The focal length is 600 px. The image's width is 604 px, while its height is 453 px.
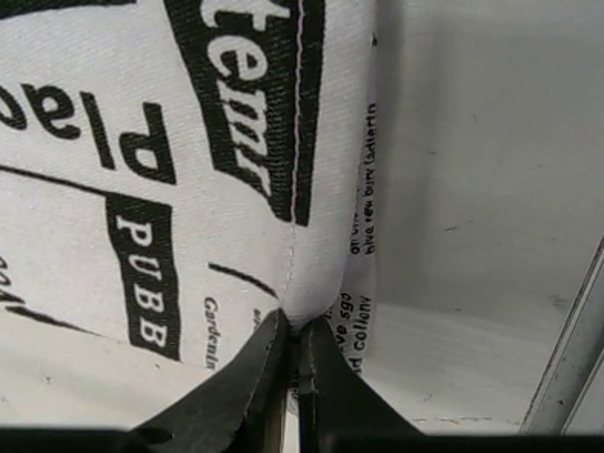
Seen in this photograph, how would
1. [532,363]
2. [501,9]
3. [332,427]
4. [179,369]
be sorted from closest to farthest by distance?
[332,427], [501,9], [532,363], [179,369]

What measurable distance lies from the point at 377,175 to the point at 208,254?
5.0 centimetres

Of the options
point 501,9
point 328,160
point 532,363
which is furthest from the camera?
point 532,363

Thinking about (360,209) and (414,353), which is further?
(414,353)

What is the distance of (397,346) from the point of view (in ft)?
0.522

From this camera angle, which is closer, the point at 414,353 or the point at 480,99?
the point at 480,99

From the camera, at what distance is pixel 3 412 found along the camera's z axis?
0.297m

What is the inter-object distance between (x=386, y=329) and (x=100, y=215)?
0.081 meters

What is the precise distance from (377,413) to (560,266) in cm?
6.5

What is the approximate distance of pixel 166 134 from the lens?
13.6 cm

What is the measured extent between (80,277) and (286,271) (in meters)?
0.069

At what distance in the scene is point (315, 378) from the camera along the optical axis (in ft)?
0.318

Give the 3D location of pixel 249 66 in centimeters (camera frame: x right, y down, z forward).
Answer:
(-1.0, -3.0, 11.6)

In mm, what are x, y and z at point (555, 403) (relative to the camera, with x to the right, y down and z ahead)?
(68, 47, 156)

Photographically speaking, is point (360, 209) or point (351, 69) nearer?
point (351, 69)

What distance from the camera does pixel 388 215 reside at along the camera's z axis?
13.3 cm

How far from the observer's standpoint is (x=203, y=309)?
0.542 feet

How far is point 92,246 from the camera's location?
16.7 cm

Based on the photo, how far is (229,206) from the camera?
0.142 meters

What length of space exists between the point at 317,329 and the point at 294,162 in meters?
0.035

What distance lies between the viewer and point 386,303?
15.0 cm

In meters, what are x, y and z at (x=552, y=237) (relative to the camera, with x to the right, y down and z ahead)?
(0.052, 0.002, 0.122)

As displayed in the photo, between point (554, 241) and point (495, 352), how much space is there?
0.038 meters
